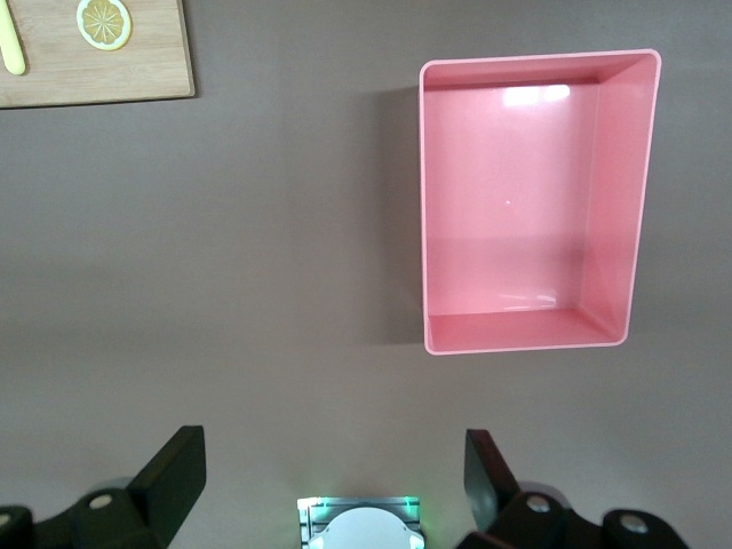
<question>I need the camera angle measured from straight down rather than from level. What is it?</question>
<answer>16°.</answer>
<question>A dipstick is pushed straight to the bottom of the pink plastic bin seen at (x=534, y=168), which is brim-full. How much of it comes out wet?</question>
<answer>9.5 cm.</answer>
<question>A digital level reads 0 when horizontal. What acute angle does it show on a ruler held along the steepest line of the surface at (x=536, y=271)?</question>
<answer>0°.</answer>
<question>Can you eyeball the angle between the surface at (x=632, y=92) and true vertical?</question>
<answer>4°.</answer>
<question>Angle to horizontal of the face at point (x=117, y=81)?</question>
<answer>4°.</answer>
